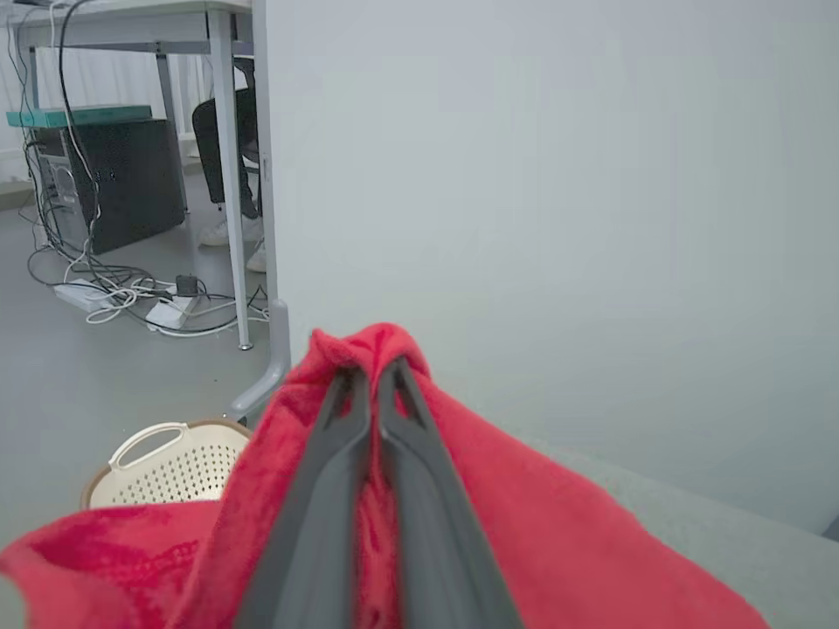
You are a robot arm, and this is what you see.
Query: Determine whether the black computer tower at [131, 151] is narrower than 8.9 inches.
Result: No.
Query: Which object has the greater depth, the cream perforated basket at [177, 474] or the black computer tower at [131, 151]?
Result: black computer tower
